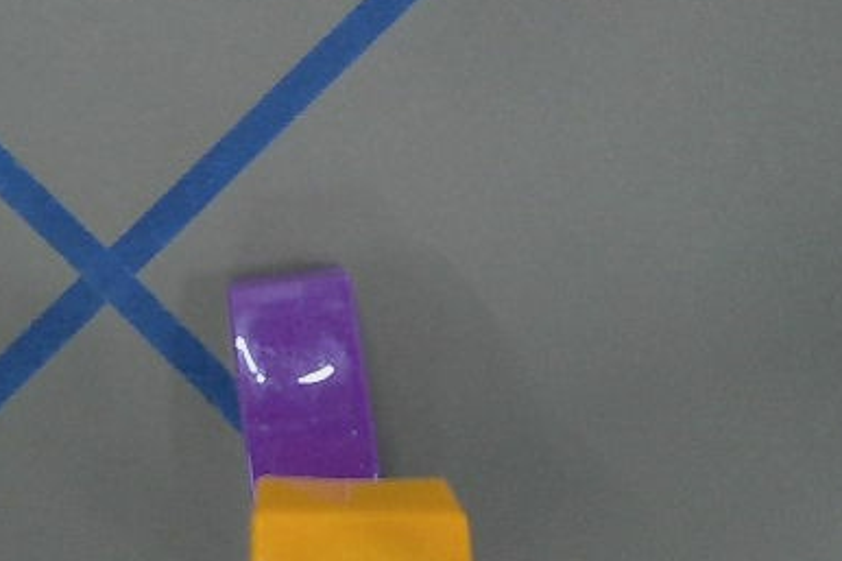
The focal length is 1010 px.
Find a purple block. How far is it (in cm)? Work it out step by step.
Position in the image: (295, 326)
Edges: (239, 388), (362, 370)
Size in pixels = sqrt((362 - 239)^2 + (388 - 370)^2) = 124 px
Actual size: about 3.0 cm
Distance from the camera = focal length * actual size / size in pixels = 1010 * 3.0 / 124 = 24.4 cm
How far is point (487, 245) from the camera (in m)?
0.270
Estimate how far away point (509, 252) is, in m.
0.270
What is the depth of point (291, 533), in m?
0.145
